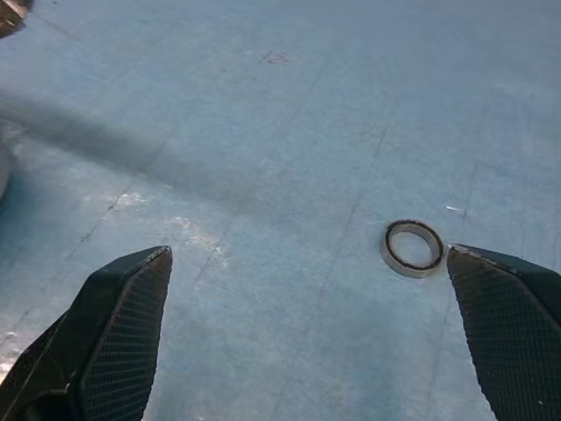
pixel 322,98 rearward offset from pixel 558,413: 0.178 metres
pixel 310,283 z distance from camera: 0.170 metres
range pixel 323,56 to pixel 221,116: 0.085 metres
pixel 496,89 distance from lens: 0.269 metres
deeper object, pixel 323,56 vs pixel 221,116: Pixel 323,56
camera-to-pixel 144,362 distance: 0.082 metres
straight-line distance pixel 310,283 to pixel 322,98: 0.118 metres
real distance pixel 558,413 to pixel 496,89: 0.242 metres
